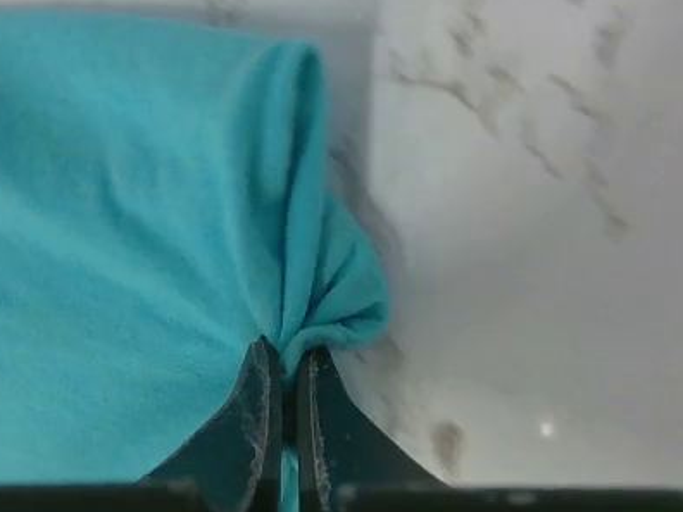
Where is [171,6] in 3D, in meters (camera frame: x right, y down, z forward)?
(-0.037, -0.054, 0.145)

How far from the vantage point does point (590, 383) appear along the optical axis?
14.1 cm

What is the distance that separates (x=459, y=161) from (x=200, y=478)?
3.28 inches

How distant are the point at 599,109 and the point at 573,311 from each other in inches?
1.56

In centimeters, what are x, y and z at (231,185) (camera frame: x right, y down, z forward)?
(-2.2, -1.4, 13.6)

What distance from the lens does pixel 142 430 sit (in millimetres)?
166

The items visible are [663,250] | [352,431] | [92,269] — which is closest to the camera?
[352,431]

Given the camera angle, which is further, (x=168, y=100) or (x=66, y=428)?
(x=66, y=428)

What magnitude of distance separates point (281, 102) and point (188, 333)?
59 mm

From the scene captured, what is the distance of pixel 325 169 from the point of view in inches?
5.48

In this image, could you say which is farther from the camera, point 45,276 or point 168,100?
point 45,276

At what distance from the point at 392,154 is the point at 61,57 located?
77 mm

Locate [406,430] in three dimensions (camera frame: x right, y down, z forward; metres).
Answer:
(0.015, 0.041, 0.158)

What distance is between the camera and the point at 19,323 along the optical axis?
0.552 feet

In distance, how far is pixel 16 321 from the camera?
0.552ft

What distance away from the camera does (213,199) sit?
143 mm

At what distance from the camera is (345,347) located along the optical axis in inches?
6.20

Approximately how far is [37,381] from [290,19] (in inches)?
4.41

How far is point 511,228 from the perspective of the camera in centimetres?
13.7

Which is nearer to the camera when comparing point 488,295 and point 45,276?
point 488,295

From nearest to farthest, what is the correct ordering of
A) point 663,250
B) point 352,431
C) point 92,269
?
point 352,431 < point 663,250 < point 92,269

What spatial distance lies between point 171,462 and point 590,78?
0.318 ft

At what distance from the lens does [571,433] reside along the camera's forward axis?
0.478 ft
